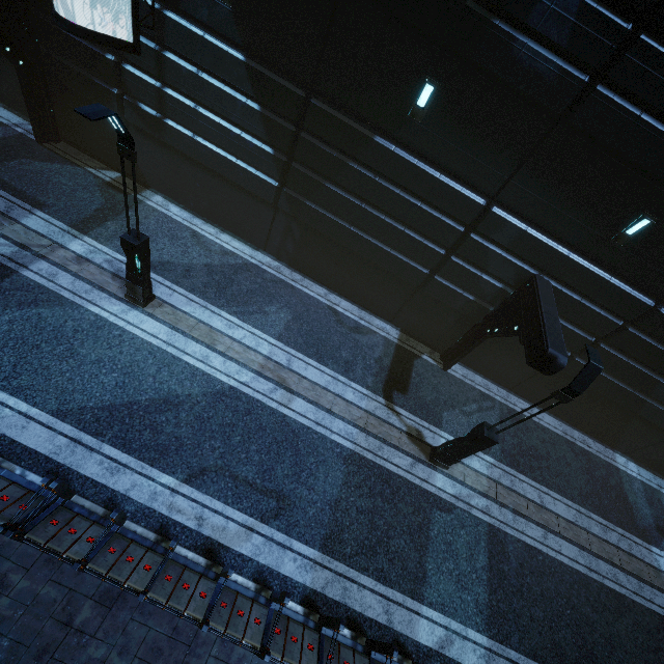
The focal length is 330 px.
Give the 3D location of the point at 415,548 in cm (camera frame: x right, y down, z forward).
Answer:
(227, 589, 904)

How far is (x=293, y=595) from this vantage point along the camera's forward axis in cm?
745

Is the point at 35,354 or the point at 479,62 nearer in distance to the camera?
the point at 479,62

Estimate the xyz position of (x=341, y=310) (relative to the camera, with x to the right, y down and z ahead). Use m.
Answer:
(0.40, -0.86, 13.38)

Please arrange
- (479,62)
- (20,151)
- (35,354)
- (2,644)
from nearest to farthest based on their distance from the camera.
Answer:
1. (2,644)
2. (479,62)
3. (35,354)
4. (20,151)

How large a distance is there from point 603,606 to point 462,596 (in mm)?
5201

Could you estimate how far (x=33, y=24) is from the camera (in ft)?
33.7

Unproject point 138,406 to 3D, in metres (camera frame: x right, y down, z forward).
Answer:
(-4.96, 1.90, 8.52)

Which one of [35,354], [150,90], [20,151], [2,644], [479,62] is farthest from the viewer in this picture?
[20,151]

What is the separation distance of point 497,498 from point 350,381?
6148mm

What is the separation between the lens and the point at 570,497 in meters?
12.2

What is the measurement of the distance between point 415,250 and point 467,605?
1026cm

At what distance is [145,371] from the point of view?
909 centimetres

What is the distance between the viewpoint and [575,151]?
27.3ft

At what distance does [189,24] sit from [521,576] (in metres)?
18.2

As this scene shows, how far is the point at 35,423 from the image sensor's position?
7.51m

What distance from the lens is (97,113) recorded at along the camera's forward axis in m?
5.69

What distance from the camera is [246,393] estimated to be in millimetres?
9805

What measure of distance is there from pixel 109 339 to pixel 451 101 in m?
11.1

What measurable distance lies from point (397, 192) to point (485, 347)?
709 centimetres

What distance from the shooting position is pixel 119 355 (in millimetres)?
9086

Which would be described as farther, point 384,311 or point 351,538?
point 384,311
